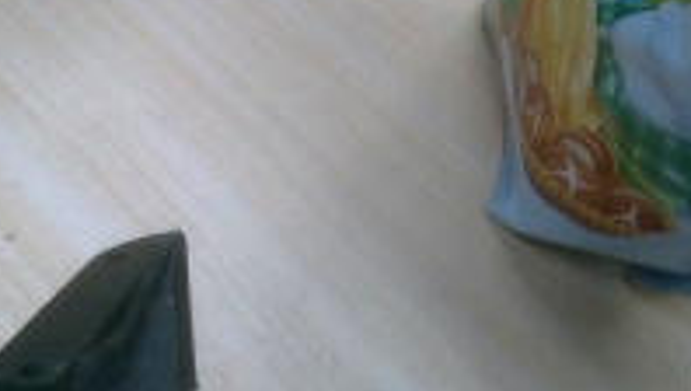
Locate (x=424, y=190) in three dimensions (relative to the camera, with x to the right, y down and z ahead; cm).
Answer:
(1.8, -0.1, 17.5)

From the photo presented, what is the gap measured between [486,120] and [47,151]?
103 mm

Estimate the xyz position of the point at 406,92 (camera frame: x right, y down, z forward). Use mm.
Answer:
(15, -26, 191)

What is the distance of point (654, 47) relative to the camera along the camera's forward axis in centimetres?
11.8

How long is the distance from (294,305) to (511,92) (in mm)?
64

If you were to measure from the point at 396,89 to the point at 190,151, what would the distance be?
5.4 centimetres

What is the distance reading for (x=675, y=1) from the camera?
11.5 centimetres

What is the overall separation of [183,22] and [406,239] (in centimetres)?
7.8

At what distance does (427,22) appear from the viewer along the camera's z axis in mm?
205

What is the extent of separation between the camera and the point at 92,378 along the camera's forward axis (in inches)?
2.67

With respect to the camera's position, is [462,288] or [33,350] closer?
[33,350]

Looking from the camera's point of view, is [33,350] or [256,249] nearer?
[33,350]

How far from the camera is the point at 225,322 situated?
150mm

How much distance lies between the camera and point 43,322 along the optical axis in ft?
0.238

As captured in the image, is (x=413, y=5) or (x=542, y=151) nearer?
(x=542, y=151)

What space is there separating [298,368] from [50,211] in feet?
0.197

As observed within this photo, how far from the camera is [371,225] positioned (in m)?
0.168

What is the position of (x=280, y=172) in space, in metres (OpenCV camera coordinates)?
(-0.014, -0.005, 0.171)

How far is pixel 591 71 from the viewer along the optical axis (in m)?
0.132

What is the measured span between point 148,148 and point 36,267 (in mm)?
35

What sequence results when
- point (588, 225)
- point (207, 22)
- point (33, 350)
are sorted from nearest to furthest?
point (33, 350) → point (588, 225) → point (207, 22)

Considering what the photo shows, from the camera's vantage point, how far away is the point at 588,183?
0.457ft

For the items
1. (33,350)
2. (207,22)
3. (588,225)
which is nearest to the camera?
(33,350)
